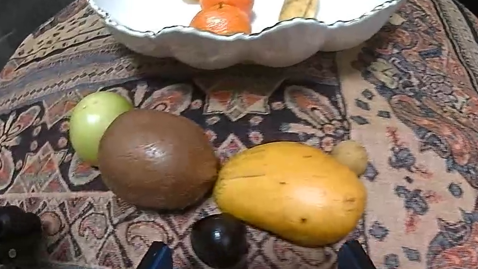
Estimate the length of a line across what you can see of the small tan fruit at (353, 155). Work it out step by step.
Actual size ≈ 2.1 cm
Opposite edges: (337, 144), (367, 166)
Apparent size = √((367 − 337)² + (166 − 144)²) = 37 px
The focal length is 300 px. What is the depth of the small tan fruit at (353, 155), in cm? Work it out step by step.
Distance from the camera = focal length × actual size ÷ apparent size = 300 × 2.1 ÷ 37 = 17.0 cm
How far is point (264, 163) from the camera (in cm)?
14.2
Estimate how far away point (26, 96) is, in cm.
23.0
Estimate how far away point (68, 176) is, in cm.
17.8
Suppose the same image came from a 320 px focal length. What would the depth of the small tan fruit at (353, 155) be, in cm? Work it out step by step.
Distance from the camera = focal length × actual size ÷ apparent size = 320 × 2.1 ÷ 37 = 18.2 cm
